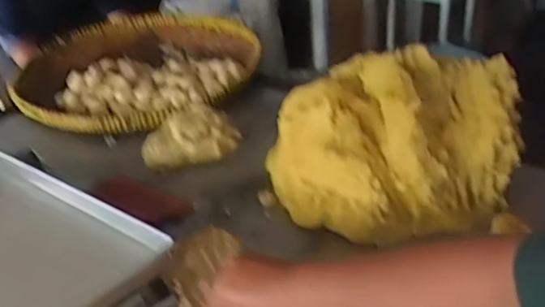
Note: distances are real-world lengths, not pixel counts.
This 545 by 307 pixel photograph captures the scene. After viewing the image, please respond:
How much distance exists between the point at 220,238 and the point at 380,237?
0.683ft

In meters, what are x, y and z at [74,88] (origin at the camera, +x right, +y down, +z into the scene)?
(-0.412, -0.134, 1.166)

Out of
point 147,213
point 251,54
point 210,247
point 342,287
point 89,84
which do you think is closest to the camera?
point 342,287

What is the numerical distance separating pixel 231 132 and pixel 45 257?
1.160 ft

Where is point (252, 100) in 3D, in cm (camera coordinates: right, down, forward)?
(-3.8, -10.1, 107.2)

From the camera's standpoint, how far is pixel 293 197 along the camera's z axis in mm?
759

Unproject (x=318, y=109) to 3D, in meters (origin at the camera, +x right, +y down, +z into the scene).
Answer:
(0.064, -0.062, 0.787)

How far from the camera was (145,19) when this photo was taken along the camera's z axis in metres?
1.47

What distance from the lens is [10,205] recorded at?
0.77 m

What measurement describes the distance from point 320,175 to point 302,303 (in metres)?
0.24

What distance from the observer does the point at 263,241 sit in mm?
745

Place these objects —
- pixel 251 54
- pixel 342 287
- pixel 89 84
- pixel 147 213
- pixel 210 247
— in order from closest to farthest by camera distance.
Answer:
1. pixel 342 287
2. pixel 210 247
3. pixel 147 213
4. pixel 89 84
5. pixel 251 54

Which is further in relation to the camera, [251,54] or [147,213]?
[251,54]

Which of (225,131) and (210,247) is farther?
(225,131)

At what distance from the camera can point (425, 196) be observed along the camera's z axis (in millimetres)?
738

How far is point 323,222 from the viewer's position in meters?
0.73

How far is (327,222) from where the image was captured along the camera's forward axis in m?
0.73

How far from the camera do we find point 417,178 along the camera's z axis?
72.9 centimetres

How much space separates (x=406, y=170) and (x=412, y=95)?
97mm

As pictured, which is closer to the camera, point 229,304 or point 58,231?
point 229,304

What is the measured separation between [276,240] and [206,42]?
80.6cm

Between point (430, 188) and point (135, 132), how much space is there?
560 millimetres

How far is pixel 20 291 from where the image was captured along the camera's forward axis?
2.726 feet
